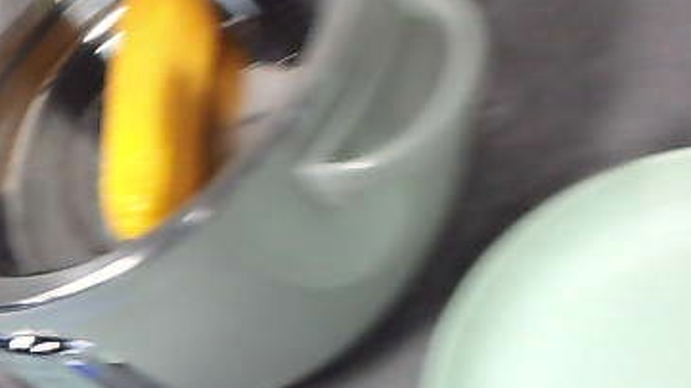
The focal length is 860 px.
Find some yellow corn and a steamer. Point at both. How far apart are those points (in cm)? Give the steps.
Yellow corn: at (154, 104), depth ~ 35.1 cm
Steamer: at (230, 289), depth ~ 27.4 cm
Gap across the image ~ 8.1 cm
Depth gap = 35.1 - 27.4 = 7.7 cm
Distance = sqrt(gap across the image**2 + depth gap**2) = sqrt(8.1**2 + 7.7**2) = 11.2 cm
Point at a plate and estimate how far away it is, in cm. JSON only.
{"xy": [668, 362], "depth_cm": 30.0}
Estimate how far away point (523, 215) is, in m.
0.352
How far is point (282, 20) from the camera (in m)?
0.392
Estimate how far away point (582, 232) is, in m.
0.321
